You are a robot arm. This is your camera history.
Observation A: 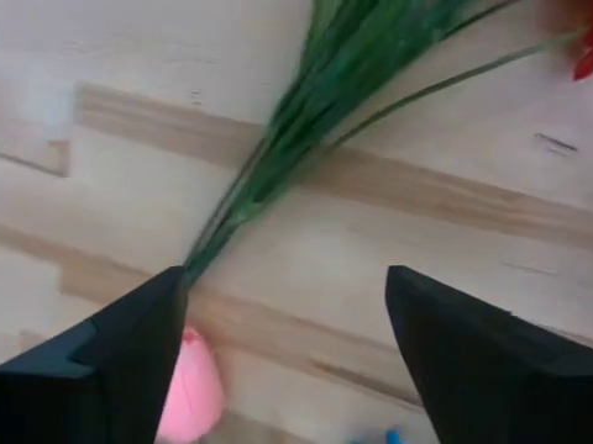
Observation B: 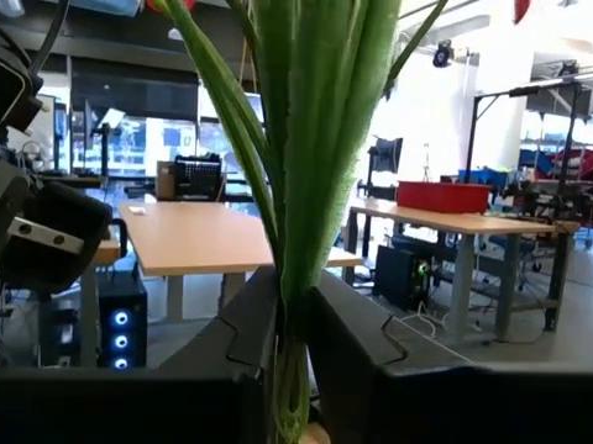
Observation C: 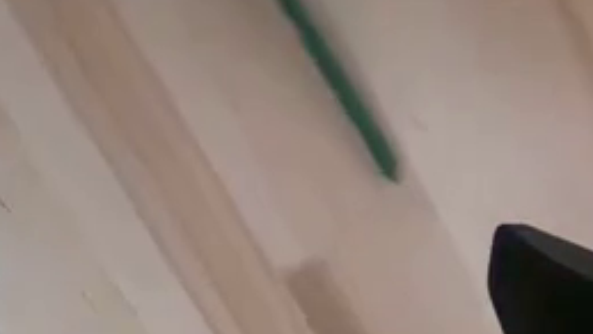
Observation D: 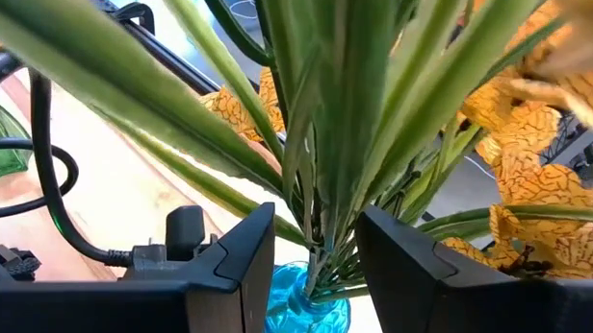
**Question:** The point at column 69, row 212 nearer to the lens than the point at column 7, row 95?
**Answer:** yep

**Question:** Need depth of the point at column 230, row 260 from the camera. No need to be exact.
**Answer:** 0.07 metres

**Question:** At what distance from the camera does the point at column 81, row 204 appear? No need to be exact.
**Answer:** 0.30 metres

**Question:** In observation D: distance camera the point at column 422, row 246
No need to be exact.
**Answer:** 0.07 metres

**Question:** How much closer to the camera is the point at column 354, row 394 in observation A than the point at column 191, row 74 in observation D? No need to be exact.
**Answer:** 0.32 metres

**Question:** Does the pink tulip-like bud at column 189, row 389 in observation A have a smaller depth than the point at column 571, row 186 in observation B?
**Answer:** yep

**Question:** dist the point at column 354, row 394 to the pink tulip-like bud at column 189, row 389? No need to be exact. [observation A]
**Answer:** 0.07 metres

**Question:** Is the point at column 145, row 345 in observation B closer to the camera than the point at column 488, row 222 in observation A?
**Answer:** nope

